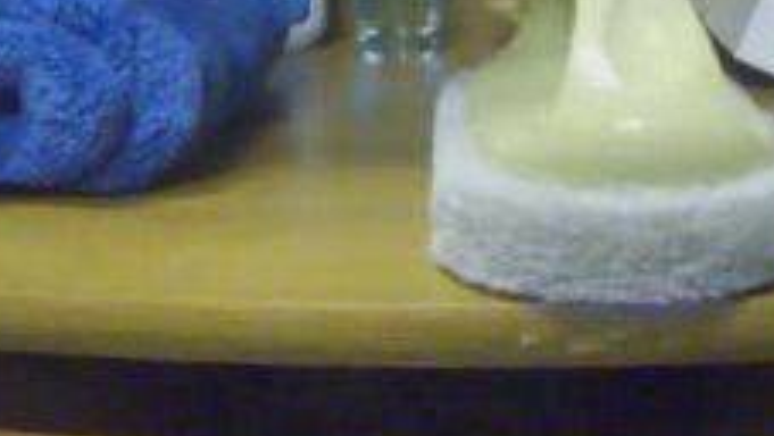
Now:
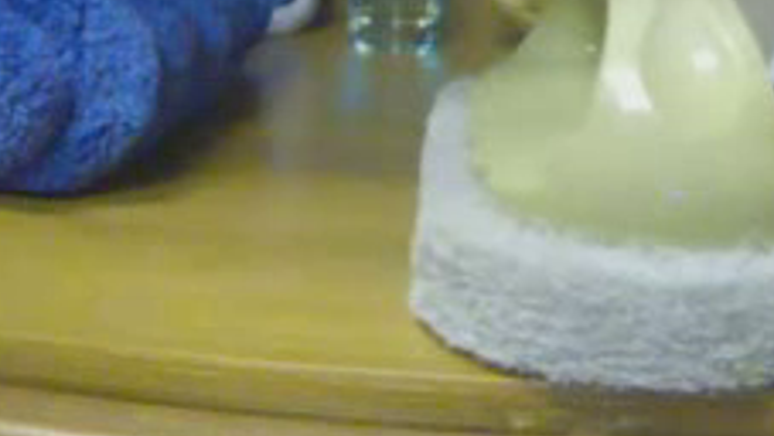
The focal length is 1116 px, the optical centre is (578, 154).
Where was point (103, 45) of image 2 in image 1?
[155, 61]
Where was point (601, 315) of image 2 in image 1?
[585, 242]
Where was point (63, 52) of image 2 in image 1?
[121, 69]
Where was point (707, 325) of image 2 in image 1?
[671, 246]
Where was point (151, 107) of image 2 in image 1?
[197, 113]
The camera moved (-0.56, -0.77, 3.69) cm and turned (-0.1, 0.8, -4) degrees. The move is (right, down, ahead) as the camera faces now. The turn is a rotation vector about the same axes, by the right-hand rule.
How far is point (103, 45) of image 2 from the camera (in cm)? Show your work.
In image 1: (155, 61)
Lens distortion: too large to triangulate
Depth by eye ≈ 20.0 cm
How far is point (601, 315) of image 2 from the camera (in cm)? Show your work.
In image 1: (585, 242)
Lens distortion: too large to triangulate
Depth by eye ≈ 14.3 cm
